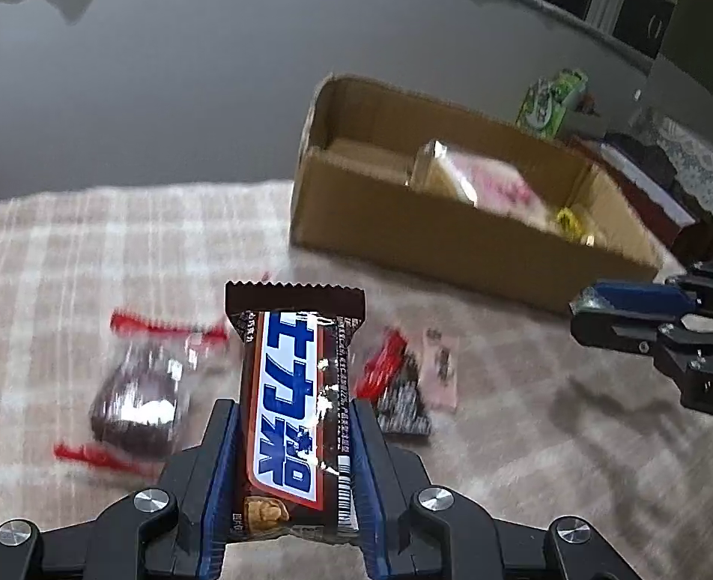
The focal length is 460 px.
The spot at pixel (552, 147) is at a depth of 38.4 cm.
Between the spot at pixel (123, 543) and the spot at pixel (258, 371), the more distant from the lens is the spot at pixel (258, 371).
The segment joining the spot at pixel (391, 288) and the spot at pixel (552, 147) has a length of 23.5 cm.
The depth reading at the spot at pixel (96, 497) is 14.0 cm.
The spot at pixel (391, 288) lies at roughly 27.2 cm from the camera.
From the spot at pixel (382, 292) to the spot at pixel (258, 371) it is 16.4 cm.
